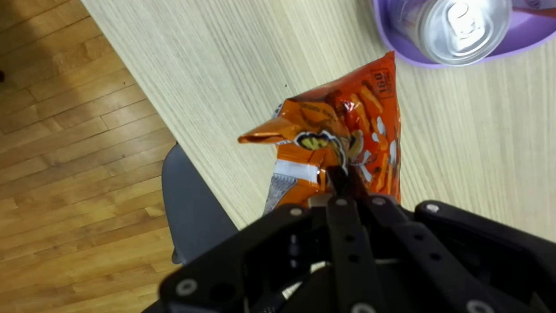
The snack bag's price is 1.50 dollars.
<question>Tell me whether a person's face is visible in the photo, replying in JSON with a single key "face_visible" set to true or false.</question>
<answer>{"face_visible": false}</answer>
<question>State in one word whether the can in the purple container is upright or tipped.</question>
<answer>Upright</answer>
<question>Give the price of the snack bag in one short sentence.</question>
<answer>The snack bag costs 1.50 dollars.</answer>
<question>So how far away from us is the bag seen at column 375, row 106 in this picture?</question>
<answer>The bag seen at column 375, row 106 sits 6.8 in from the camera.</answer>
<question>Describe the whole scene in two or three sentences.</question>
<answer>A black robotic gripper is at a shiny orange snack bag over a pale wood-grain tabletop. A purple container holding a silver-topped can sits near the upper right corner. To the left, past the table's edge, there is a dark chair-like object and a wooden plank floor.</answer>
